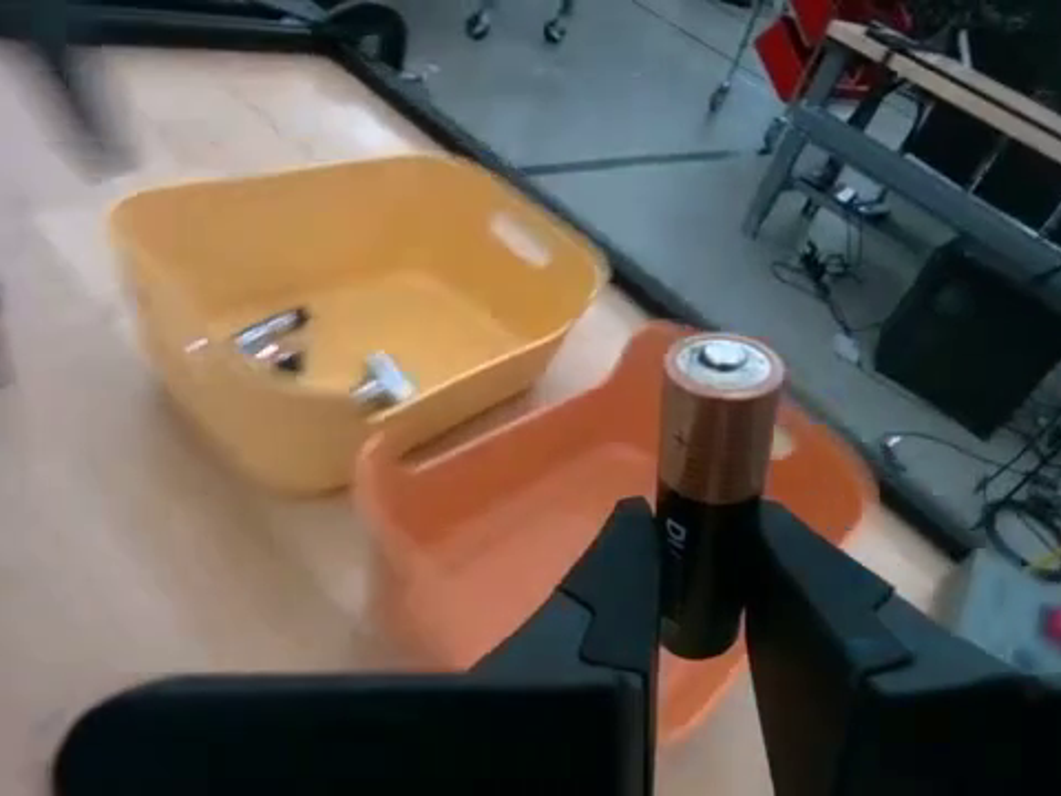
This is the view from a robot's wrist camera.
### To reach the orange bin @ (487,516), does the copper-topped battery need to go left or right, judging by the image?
left

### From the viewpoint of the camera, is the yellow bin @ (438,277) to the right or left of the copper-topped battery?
left

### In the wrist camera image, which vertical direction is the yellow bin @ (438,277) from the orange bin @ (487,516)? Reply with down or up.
up

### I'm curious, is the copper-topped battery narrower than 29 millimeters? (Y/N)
Y

